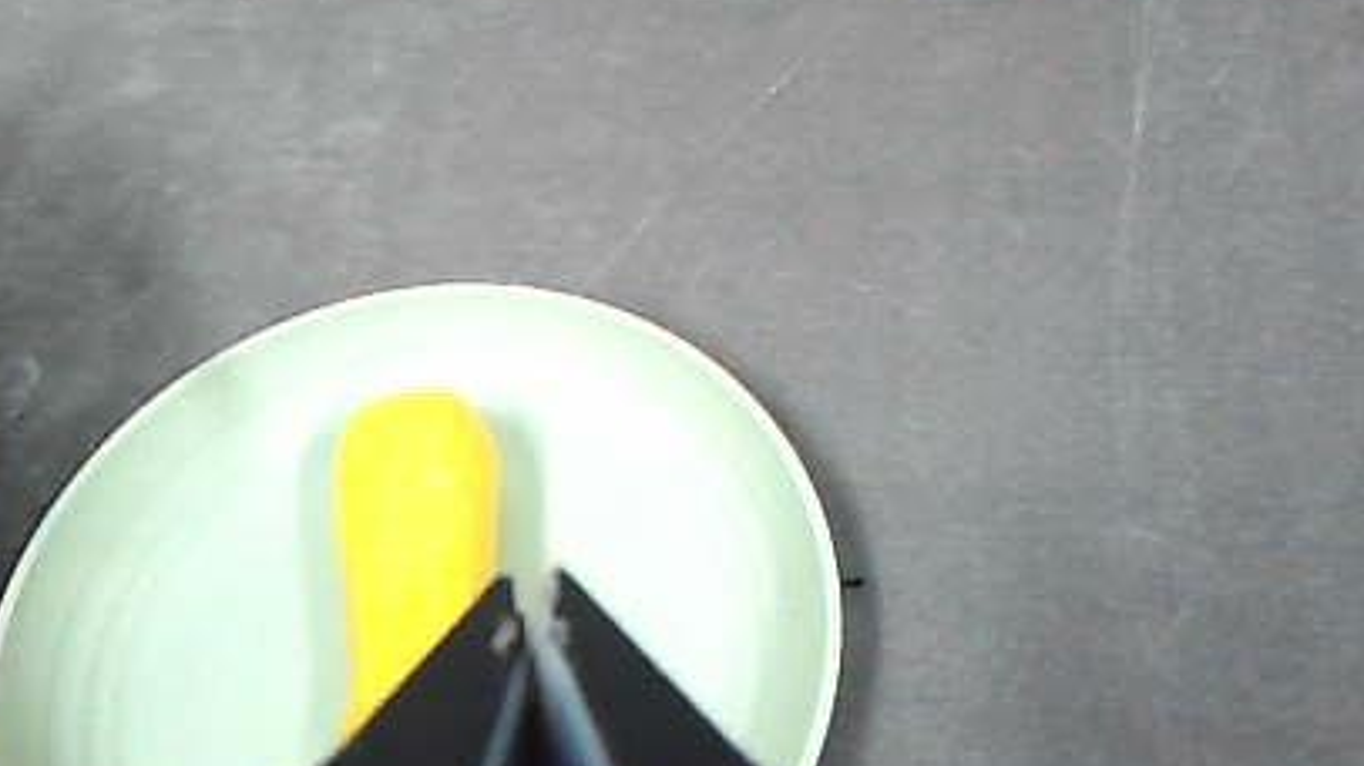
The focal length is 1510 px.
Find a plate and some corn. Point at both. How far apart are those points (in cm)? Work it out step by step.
Plate: at (693, 495), depth ≈ 37.6 cm
Corn: at (414, 545), depth ≈ 34.2 cm
Offset in the image plane ≈ 6.7 cm
Depth offset = 37.6 - 34.2 = 3.4 cm
Straight-line distance = sqrt(offset in the image plane^2 + depth offset^2) = sqrt(6.7^2 + 3.4^2) = 7.5 cm
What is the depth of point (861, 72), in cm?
47.7
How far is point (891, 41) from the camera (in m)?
0.484
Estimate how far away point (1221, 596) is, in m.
0.346
